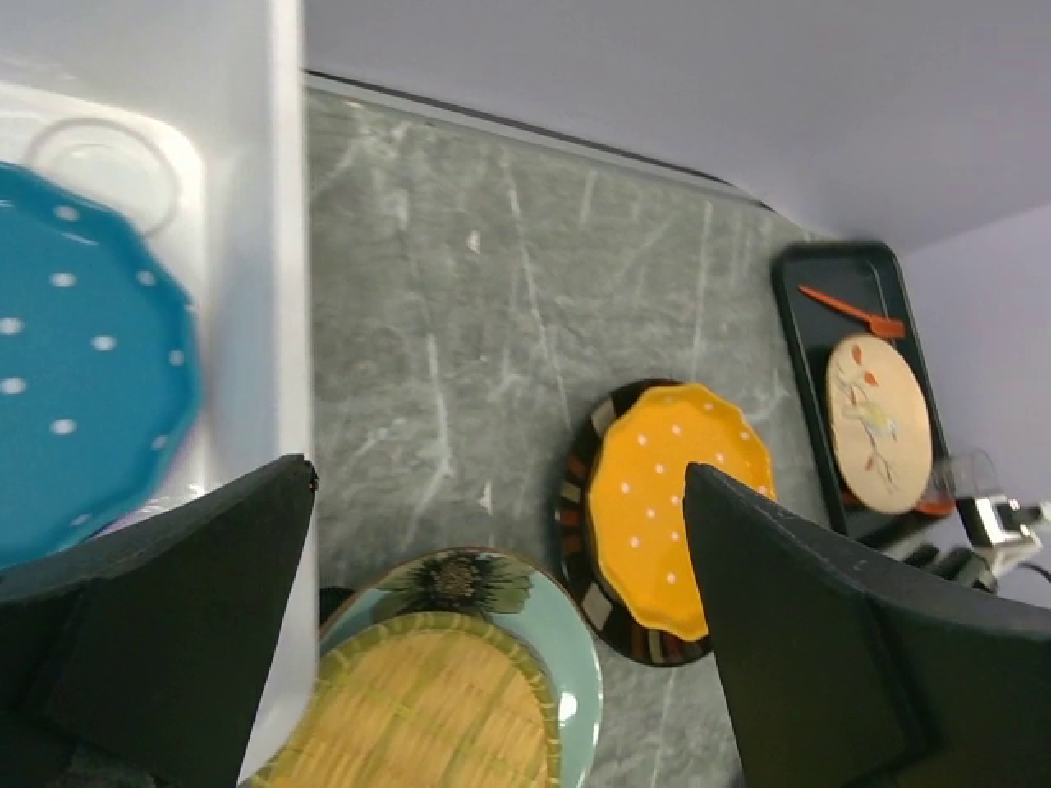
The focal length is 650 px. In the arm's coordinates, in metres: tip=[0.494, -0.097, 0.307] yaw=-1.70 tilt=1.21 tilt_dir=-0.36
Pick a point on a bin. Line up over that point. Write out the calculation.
Bin: pixel (263, 247)
Spot straight below the gripper: (264, 531)
Error right in the picture ≈ -0.041 m
Error up in the picture ≈ 0.107 m
Picture right, in the arm's axes = (cos(yaw), sin(yaw)) = (cos(-1.70), sin(-1.70)) = (-0.129, -0.992)
Picture up, in the arm's axes = (-sin(yaw), cos(yaw)) = (0.992, -0.129)
Move = error right * picture right + error up * picture up = -0.041 * (-0.129, -0.992) + 0.107 * (0.992, -0.129) = (0.111, 0.027) m
Target = tip + move = (0.494, -0.097) + (0.111, 0.027) = (0.605, -0.070) m
Length of the move = sqrt(0.111^2 + 0.027^2) = 0.114 m
Already lined up (within 0.02 m)? 0.114 >= 0.02, so no
